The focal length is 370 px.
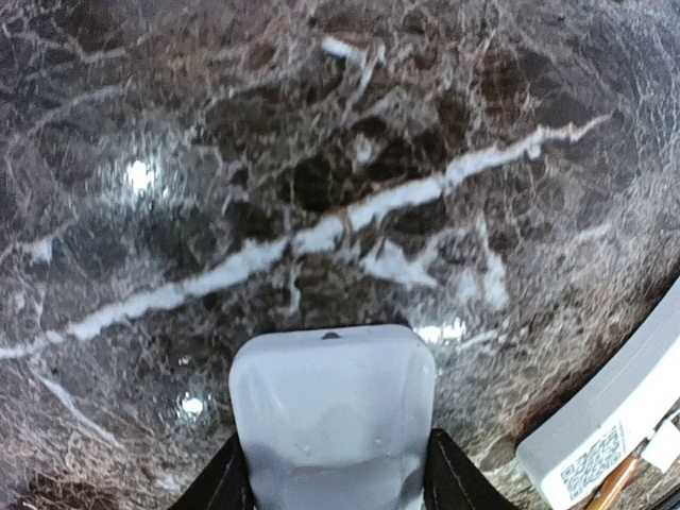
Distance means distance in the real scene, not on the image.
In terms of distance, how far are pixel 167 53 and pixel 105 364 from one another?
3.32 inches

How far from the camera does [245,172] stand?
8.1 centimetres

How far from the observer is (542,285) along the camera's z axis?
0.095 m

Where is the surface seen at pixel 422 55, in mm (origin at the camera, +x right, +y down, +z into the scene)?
(23, -50, 80)

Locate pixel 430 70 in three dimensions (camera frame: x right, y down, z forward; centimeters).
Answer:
(2.5, -4.6, 8.1)

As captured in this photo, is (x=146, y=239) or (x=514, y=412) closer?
(x=146, y=239)

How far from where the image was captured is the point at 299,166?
8.2 cm

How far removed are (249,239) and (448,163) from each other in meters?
0.052

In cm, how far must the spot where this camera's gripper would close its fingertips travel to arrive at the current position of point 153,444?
5.7

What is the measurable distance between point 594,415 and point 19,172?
7.47 inches

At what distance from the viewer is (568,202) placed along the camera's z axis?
91 mm

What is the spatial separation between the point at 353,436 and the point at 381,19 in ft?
0.334

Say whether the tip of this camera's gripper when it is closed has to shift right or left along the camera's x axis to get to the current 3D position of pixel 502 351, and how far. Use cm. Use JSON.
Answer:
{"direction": "right", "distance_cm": 4.8}

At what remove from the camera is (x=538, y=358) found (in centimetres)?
10.0

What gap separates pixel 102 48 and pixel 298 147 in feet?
0.196

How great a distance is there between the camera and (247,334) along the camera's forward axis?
0.291 ft

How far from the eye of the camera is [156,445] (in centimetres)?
9.3

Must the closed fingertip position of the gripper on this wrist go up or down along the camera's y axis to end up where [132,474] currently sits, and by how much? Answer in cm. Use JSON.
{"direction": "down", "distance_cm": 1.9}

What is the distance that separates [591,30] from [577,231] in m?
0.068

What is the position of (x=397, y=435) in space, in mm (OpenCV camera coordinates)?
(16, 44, 81)

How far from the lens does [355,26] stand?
77mm

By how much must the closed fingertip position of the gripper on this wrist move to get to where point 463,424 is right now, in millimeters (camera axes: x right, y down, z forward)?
(40, -1, 9)

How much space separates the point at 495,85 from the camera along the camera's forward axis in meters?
0.083

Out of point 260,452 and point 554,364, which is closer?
point 260,452
